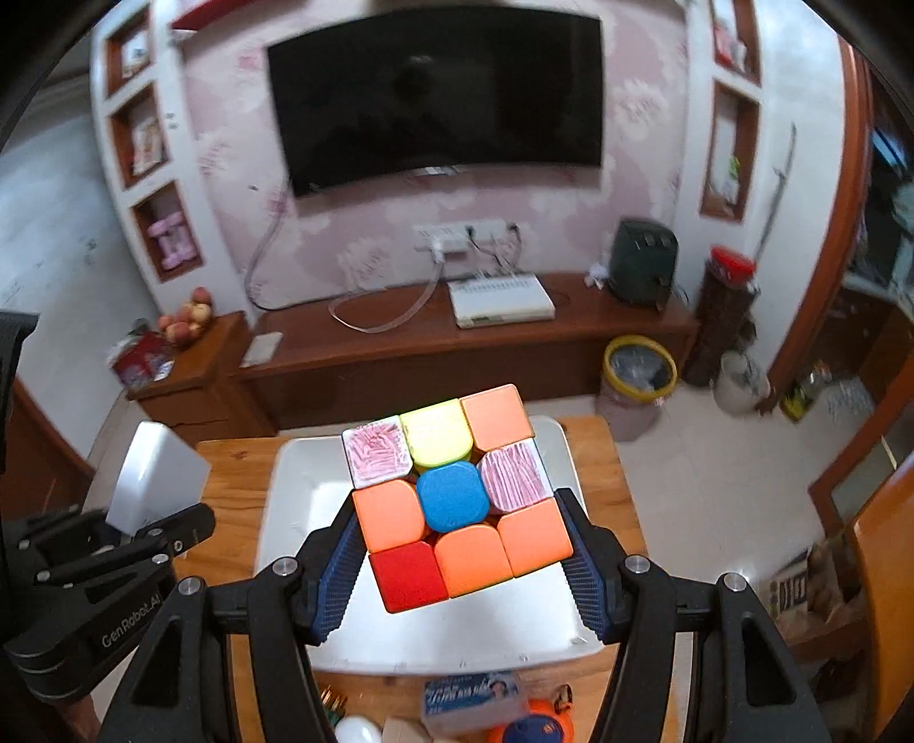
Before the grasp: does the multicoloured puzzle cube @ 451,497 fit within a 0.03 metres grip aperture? No.
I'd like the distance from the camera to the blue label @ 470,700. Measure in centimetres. It's 21.1 centimetres away.
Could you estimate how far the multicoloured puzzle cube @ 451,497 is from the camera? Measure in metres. Roughly 0.091 metres from the viewpoint.
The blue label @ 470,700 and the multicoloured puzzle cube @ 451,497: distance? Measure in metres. Approximately 0.246 metres.
